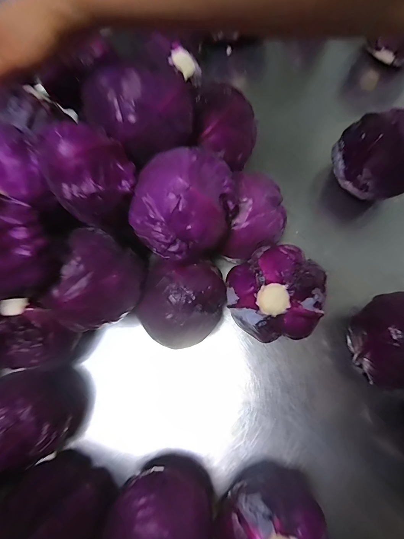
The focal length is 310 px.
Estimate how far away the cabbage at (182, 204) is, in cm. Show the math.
Edge pixels: (182, 146), (182, 259)
Real span ≈ 10.3 cm
Span in pixels = 259 − 146 = 113 px
Distance = focal length × real span ÷ span in pixels = 310 × 10.3 ÷ 113 = 28.3 cm
